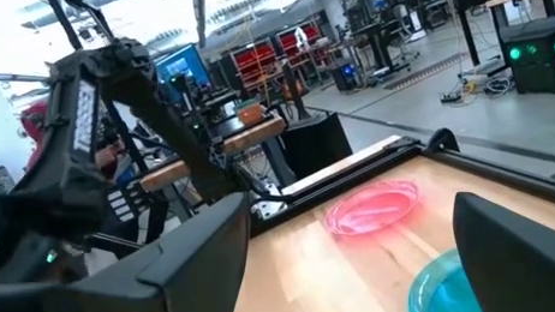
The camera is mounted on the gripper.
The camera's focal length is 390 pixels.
viewer distance to pixel x=411, y=221	2ft.
pixel x=207, y=45 depth value	17ft.
closer one (pixel x=103, y=71, pixel x=386, y=67)	Pixel x=103, y=71.
depth reading for pixel x=374, y=45	17ft.
